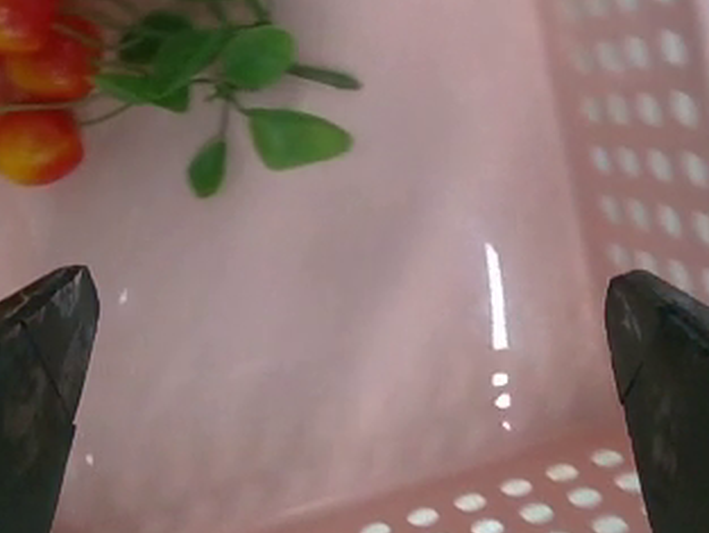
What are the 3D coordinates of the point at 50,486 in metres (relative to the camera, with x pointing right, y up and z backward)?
(-0.045, -0.032, -0.134)

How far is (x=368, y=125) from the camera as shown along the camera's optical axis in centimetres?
26.3

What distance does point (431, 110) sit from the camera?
0.266 meters

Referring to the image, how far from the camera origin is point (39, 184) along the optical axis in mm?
239

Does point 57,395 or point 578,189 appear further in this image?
point 578,189

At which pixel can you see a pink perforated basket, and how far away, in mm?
[381,202], 268 mm

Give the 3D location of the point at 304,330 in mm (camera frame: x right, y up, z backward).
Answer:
(-15, -19, -271)

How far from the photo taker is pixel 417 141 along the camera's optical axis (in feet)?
0.874

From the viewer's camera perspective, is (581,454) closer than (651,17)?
No

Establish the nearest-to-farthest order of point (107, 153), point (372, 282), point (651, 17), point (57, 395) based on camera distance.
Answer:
point (57, 395), point (651, 17), point (107, 153), point (372, 282)

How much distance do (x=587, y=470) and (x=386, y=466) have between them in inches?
2.40

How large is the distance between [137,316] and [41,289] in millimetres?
126

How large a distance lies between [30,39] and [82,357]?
0.100 metres

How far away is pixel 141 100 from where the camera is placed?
0.759 ft

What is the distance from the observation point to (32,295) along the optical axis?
133 millimetres

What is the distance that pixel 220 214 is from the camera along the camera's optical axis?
261 mm

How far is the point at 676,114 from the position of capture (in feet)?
0.694

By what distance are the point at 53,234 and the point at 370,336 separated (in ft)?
0.324
